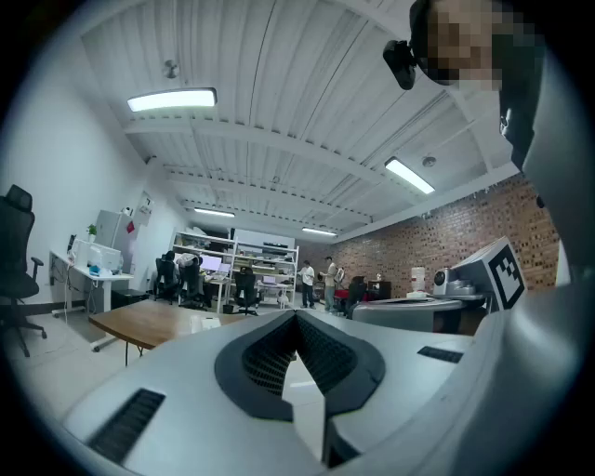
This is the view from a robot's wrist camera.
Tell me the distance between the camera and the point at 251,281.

2.65 m

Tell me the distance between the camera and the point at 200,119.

1.33 m

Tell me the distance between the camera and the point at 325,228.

4.93 m

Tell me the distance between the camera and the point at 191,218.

3.99 m

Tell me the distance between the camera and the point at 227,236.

5.36 m

